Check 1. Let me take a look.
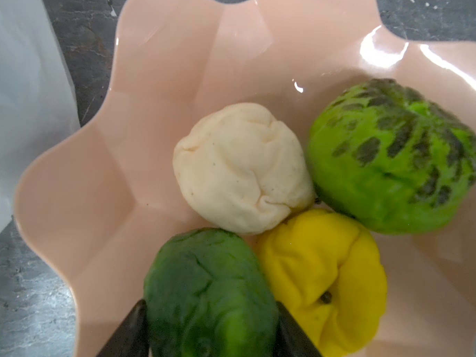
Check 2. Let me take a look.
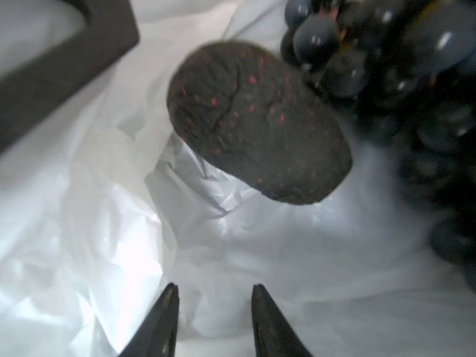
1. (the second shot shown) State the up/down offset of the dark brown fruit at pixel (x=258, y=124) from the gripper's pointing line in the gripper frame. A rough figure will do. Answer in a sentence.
Moving 7 cm up aligns it.
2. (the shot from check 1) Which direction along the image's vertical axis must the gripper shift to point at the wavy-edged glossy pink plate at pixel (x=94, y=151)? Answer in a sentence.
Shift up.
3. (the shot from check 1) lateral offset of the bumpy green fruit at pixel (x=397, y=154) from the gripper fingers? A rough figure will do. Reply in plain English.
Roughly 8 cm to the right for the bumpy green fruit at pixel (x=397, y=154).
